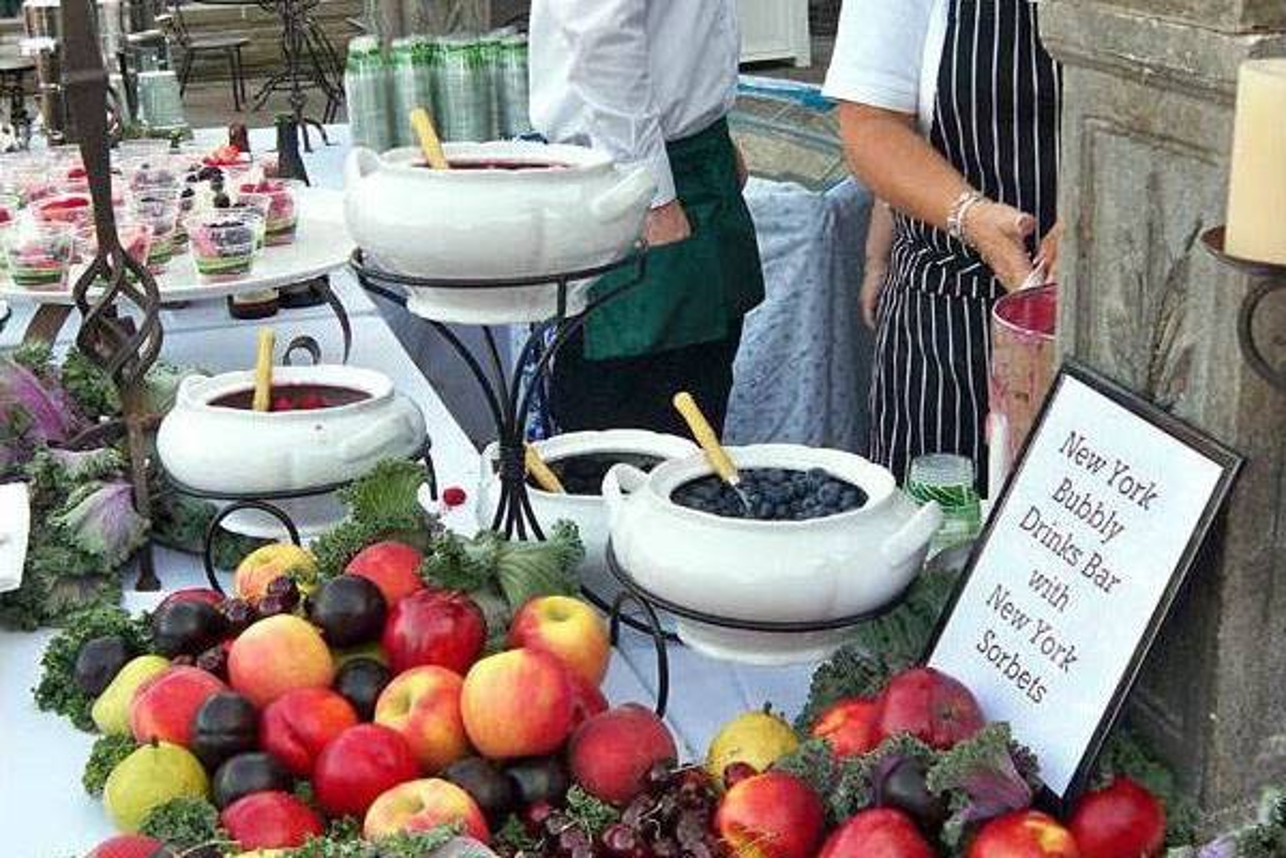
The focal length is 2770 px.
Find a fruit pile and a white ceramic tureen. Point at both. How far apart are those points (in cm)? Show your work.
Fruit pile: pixel (772, 496), depth ≈ 199.1 cm
White ceramic tureen: pixel (766, 552), depth ≈ 191.1 cm
Offset across the image ≈ 3.7 cm
Depth offset = 199.1 - 191.1 = 8.0 cm
Distance = √(offset across the image² + depth offset²) = √(3.7² + 8.0²) = 8.8 cm
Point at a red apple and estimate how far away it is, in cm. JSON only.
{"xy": [425, 811], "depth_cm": 177.7}
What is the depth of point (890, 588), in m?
1.944
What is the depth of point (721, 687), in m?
2.132
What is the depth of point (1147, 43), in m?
1.733
